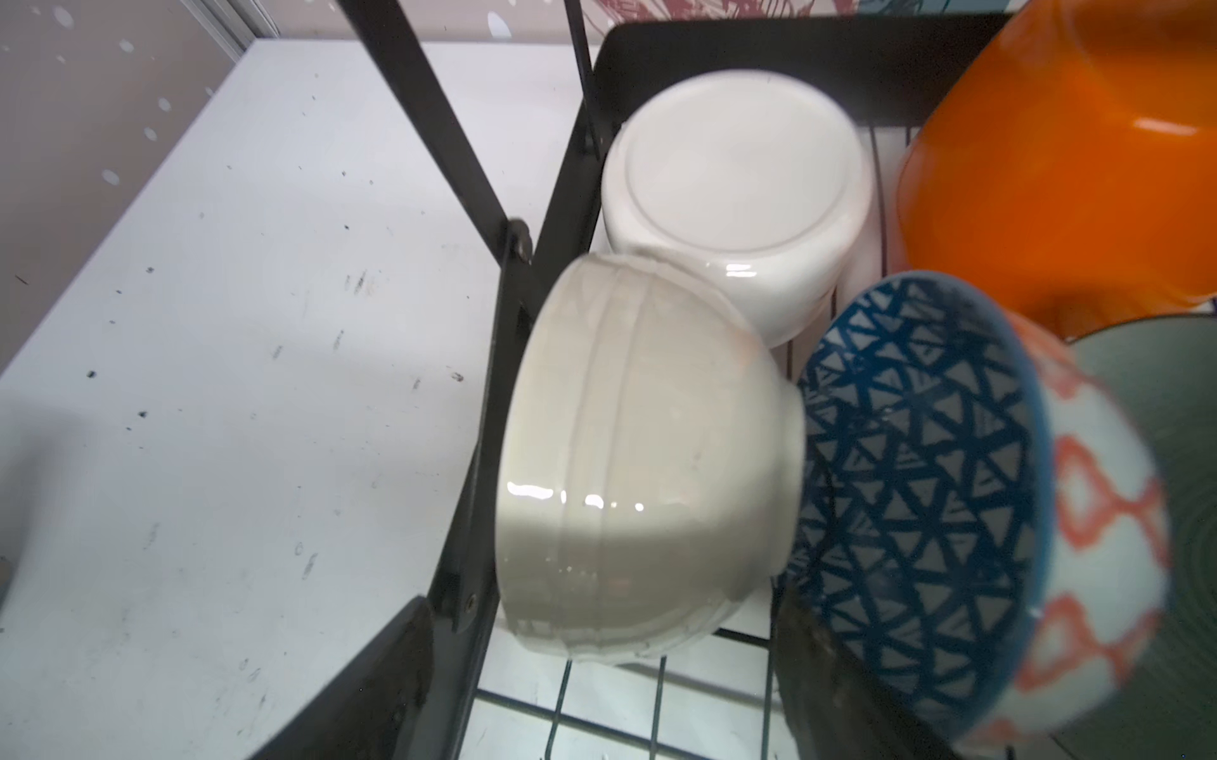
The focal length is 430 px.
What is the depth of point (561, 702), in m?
0.15
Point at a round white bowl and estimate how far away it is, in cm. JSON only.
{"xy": [653, 460], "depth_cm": 8.8}
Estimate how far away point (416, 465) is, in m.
0.22
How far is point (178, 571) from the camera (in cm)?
21.7
